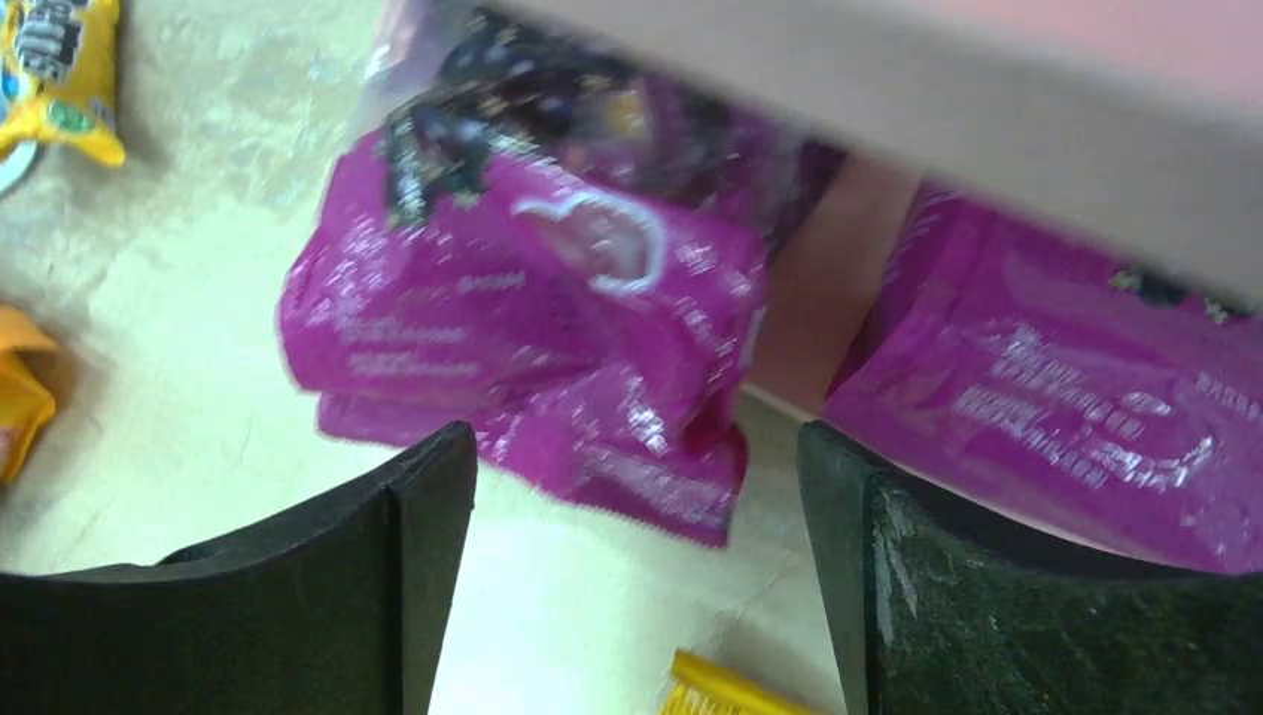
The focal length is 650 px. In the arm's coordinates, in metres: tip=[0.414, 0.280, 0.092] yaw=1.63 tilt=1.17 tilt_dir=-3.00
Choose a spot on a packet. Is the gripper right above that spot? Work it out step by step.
Packet: at (58, 30)
Going straight down, the gripper lands at: (639, 436)
Error right in the picture: about -0.273 m
Error up in the picture: about 0.197 m
Picture right, in the arm's axes = (cos(yaw), sin(yaw)) = (cos(1.63), sin(1.63)) = (-0.059, 0.998)
Picture up, in the arm's axes = (-sin(yaw), cos(yaw)) = (-0.998, -0.059)
Move = error right * picture right + error up * picture up = -0.273 * (-0.059, 0.998) + 0.197 * (-0.998, -0.059) = (-0.180, -0.284) m
Goal = tip + move = (0.414, 0.280) + (-0.180, -0.284) = (0.234, -0.004) m
Distance to move = sqrt((-0.180)^2 + (-0.284)^2) = 0.336 m
Lined up (within 0.02 m)? 0.336 >= 0.02, so no
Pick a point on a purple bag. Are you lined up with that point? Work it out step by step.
Purple bag: at (1050, 376)
Going straight down, the gripper lands at: (639, 436)
Error right in the picture: about 0.085 m
Error up in the picture: about 0.006 m
Picture right, in the arm's axes = (cos(yaw), sin(yaw)) = (cos(1.63), sin(1.63)) = (-0.059, 0.998)
Picture up, in the arm's axes = (-sin(yaw), cos(yaw)) = (-0.998, -0.059)
Move = error right * picture right + error up * picture up = 0.085 * (-0.059, 0.998) + 0.006 * (-0.998, -0.059) = (-0.011, 0.084) m
Goal = tip + move = (0.414, 0.280) + (-0.011, 0.084) = (0.403, 0.364) m
Distance to move = sqrt((-0.011)^2 + 0.084^2) = 0.085 m
Lined up (within 0.02 m)? 0.085 >= 0.02, so no
